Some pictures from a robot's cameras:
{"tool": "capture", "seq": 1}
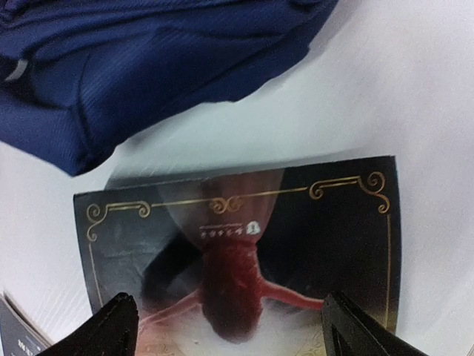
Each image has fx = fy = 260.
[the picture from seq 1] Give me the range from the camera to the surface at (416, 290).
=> 9.3 cm
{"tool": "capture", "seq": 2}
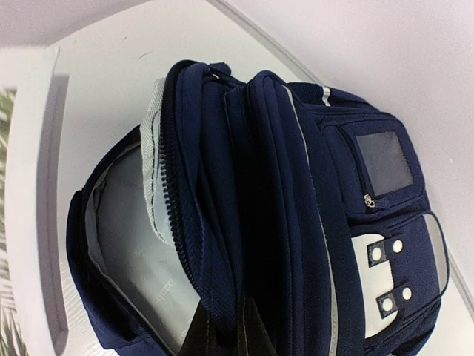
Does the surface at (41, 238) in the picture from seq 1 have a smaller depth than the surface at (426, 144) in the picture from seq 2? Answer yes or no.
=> yes
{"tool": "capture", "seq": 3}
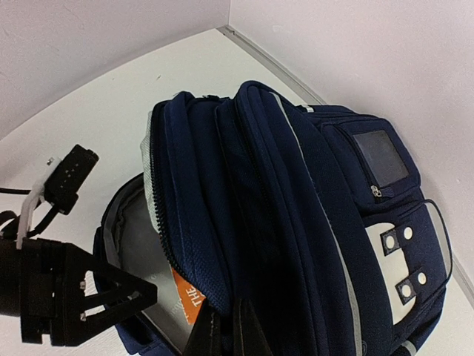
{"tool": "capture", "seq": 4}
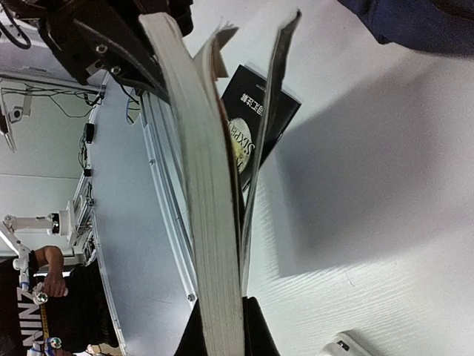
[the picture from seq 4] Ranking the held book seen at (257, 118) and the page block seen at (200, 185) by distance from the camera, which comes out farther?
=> the held book
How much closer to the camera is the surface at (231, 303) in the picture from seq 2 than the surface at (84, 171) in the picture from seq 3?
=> 8.9 cm
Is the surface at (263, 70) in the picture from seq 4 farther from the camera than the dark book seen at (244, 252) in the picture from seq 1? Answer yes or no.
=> yes
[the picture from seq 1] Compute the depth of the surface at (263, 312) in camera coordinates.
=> 9.8 cm
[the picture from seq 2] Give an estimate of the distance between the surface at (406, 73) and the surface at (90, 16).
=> 56.2 cm
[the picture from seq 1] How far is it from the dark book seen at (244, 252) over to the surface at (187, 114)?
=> 6.8 cm
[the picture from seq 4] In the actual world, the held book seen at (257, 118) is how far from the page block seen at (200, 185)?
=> 24.7 cm
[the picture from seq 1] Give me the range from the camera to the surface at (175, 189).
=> 10.4 cm
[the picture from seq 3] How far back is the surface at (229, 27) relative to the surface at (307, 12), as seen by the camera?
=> 19.7 cm
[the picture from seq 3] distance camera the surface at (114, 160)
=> 37.3 cm
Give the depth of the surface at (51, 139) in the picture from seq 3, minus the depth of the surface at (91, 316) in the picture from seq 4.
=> -45.1 cm
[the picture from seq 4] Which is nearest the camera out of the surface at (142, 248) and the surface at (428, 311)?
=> the surface at (428, 311)
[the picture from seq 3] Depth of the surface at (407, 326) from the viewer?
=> 20.3 cm
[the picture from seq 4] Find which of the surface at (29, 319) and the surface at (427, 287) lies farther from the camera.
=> the surface at (29, 319)
